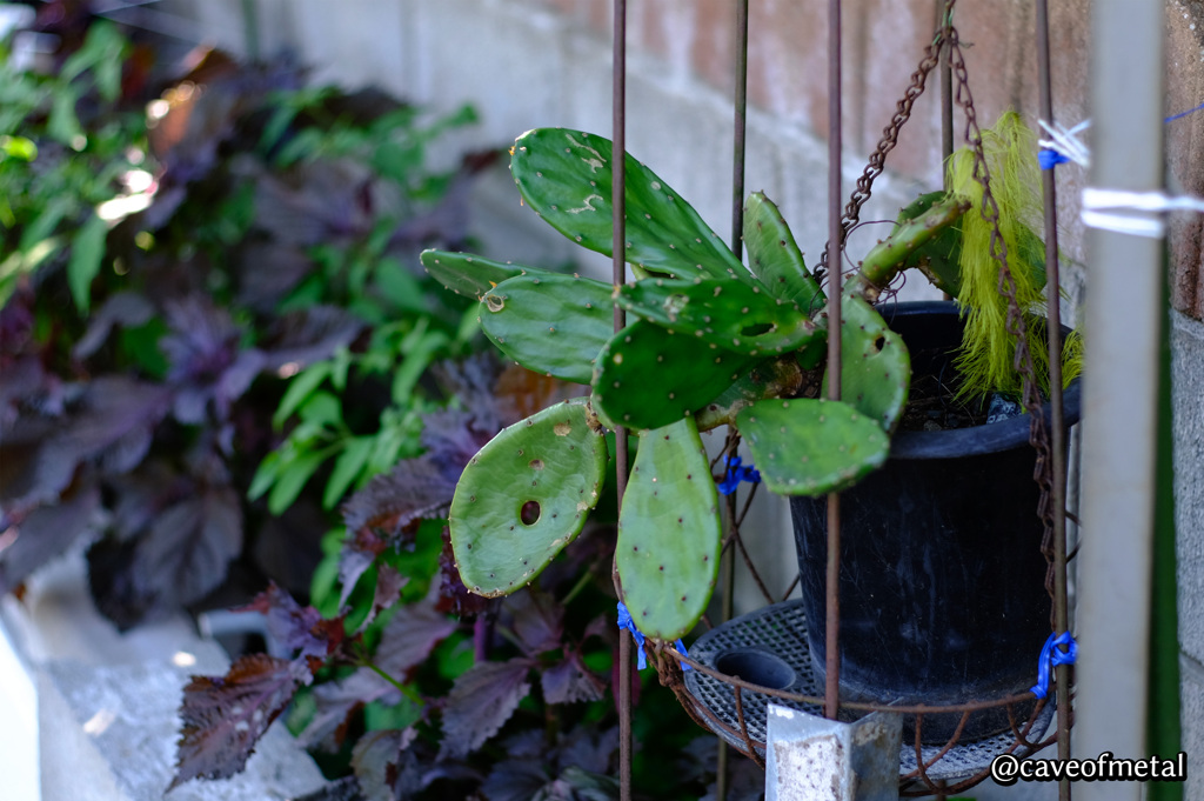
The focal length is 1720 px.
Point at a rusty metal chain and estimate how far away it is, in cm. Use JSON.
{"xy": [1014, 312], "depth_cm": 101.3}
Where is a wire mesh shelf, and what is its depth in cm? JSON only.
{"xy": [798, 676], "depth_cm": 118.9}
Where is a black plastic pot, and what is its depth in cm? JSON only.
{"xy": [935, 558], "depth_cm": 106.2}
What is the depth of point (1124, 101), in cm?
82.8
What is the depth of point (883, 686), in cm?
110.7
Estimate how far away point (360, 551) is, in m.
1.47
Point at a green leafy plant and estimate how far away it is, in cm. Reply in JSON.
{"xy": [671, 374], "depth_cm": 103.4}
